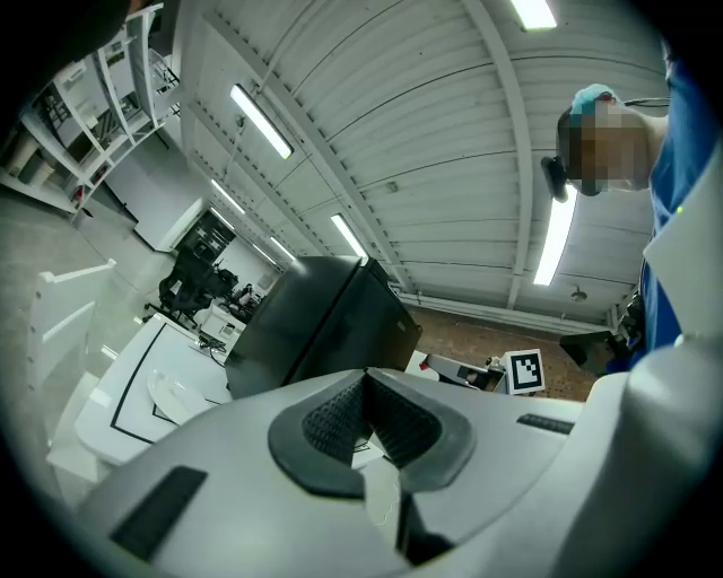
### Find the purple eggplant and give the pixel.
I don't see the purple eggplant anywhere in the frame.

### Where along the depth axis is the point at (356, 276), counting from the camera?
0.365 metres

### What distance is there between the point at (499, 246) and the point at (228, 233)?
7.291 metres

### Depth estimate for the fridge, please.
0.322 metres

